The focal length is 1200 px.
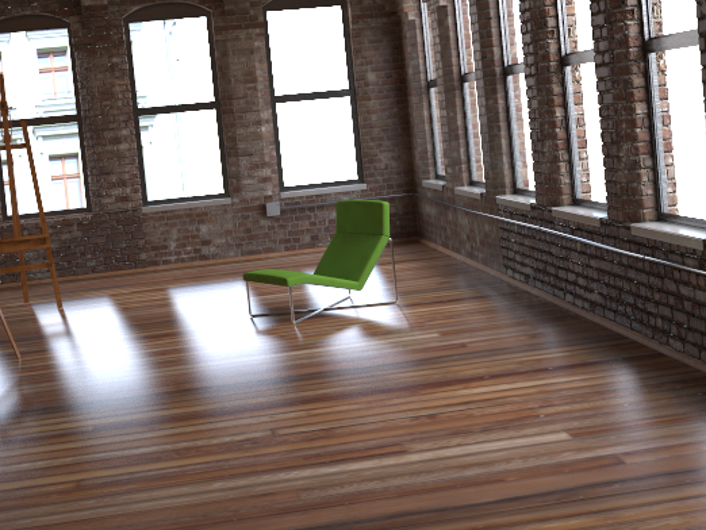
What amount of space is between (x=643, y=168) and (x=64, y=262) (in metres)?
7.56

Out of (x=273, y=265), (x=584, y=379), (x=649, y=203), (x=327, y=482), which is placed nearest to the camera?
(x=327, y=482)

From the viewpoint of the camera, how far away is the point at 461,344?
7.42 meters

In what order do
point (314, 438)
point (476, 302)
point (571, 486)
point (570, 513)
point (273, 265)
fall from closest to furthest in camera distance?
1. point (570, 513)
2. point (571, 486)
3. point (314, 438)
4. point (476, 302)
5. point (273, 265)

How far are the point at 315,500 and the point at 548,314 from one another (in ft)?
12.3

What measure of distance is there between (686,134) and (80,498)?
143 inches

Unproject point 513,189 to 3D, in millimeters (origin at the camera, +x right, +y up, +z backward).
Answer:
(1317, 617, -9807)

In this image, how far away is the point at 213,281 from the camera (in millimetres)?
11492

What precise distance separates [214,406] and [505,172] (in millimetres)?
4160

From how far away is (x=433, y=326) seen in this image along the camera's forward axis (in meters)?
8.10

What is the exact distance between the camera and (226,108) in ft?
42.3

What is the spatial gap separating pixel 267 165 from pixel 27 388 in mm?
5971

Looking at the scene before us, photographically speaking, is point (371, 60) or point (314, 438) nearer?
point (314, 438)

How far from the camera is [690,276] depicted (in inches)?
244

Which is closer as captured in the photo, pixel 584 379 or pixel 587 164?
pixel 584 379

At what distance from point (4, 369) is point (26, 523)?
11.3 feet

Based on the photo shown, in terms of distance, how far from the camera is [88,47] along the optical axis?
494 inches

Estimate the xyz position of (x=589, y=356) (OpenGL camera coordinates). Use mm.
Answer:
(1321, -507, -6744)

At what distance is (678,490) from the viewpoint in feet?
14.5

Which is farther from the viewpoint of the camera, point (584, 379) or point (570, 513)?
point (584, 379)

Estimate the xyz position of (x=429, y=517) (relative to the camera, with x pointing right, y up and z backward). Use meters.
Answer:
(0.28, -0.91, -4.42)

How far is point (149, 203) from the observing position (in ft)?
42.6

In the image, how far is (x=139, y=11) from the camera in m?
12.7
